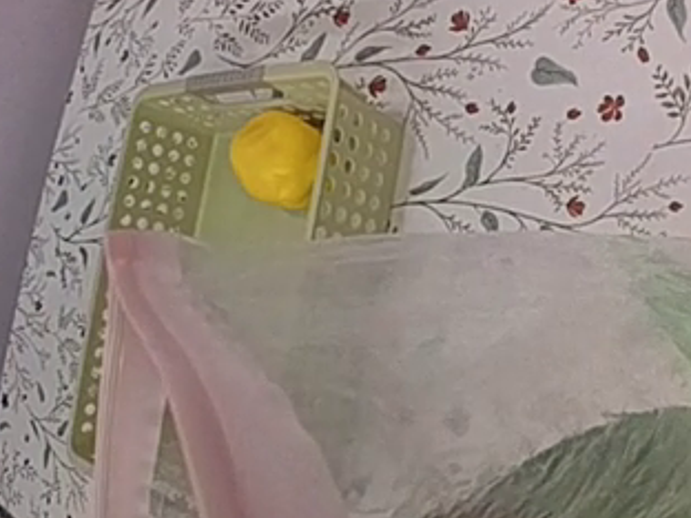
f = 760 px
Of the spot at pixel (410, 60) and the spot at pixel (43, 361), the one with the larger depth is the spot at pixel (43, 361).
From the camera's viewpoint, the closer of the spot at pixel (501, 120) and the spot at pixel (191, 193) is the spot at pixel (501, 120).
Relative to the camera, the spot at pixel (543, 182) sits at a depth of 42.8cm.
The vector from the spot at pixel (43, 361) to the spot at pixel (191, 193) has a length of 27.9cm.
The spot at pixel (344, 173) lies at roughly 44.4cm from the camera.
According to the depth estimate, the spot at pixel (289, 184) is 48.8cm from the camera.
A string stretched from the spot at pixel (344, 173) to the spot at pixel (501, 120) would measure 10.3cm.
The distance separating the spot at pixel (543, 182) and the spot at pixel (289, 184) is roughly 16.3cm.
